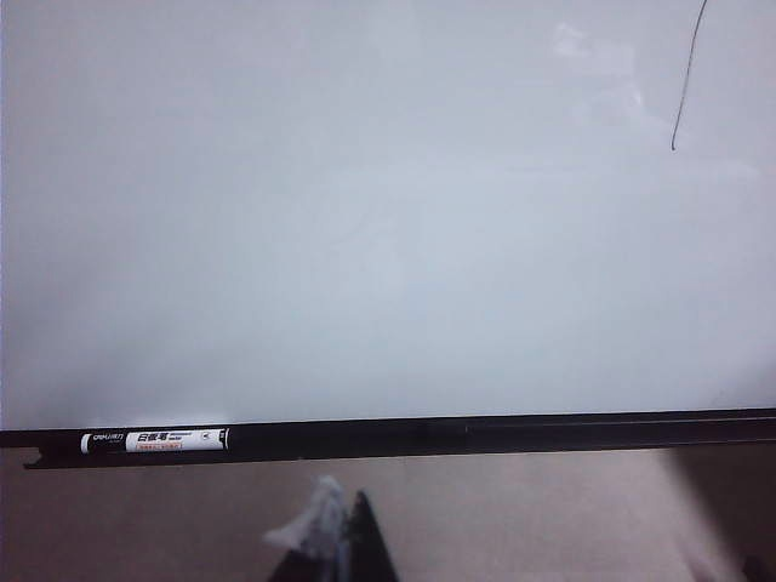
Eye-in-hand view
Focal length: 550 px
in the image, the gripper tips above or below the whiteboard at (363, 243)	Below
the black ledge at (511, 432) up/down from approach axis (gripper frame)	24.6 cm down
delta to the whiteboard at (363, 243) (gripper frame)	1.8 cm left, 7.7 cm down and 28.9 cm forward
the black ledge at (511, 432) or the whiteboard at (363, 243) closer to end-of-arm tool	The whiteboard
